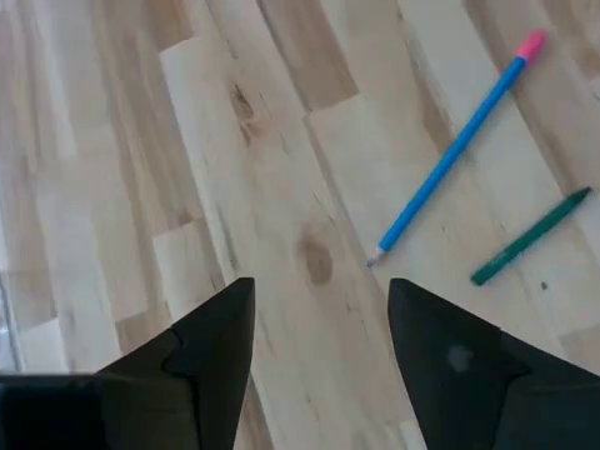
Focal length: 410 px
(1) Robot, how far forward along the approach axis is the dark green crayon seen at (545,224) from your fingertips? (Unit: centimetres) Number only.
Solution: 13.1
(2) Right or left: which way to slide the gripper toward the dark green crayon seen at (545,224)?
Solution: right
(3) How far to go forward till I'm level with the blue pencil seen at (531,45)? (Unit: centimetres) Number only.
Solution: 18.6
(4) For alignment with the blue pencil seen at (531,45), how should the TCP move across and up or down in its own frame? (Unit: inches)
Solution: right: 5.6; up: 3.1
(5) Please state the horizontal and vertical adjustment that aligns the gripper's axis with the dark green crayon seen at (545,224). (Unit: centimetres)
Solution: right: 14.1; down: 2.4
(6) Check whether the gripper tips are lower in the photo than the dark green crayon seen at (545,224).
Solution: yes
